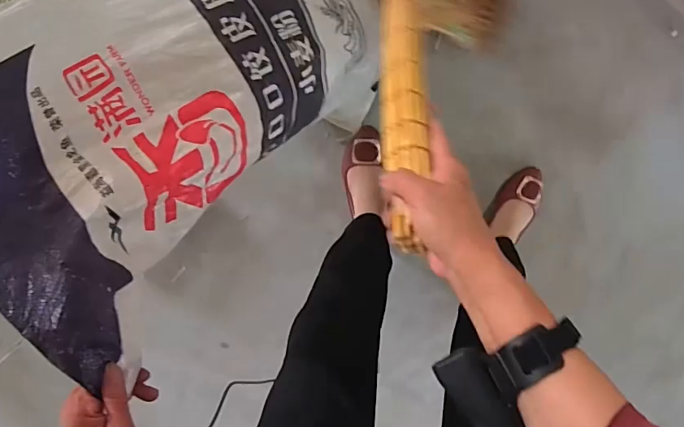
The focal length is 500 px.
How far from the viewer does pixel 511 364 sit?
32.4 cm

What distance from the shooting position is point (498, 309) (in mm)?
345

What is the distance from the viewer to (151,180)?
0.408 metres

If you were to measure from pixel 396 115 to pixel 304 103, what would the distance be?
15.9 cm

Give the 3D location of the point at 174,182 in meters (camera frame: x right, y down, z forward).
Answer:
(-0.149, -0.028, 0.422)

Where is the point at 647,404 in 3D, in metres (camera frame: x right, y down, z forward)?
(0.927, 0.599, 1.253)

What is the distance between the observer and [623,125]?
0.891 metres

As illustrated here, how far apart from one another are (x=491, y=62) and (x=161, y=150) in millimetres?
643

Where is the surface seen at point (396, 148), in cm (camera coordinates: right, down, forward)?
(4.6, -5.6, 43.0)

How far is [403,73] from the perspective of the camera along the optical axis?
47.4 cm

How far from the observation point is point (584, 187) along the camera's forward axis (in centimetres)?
96.3

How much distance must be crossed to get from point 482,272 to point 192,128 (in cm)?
28.6

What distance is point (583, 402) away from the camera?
28.4 cm

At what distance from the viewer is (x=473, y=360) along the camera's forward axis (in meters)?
0.337

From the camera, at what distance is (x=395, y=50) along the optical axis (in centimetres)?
50.4

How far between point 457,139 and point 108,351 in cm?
72.3
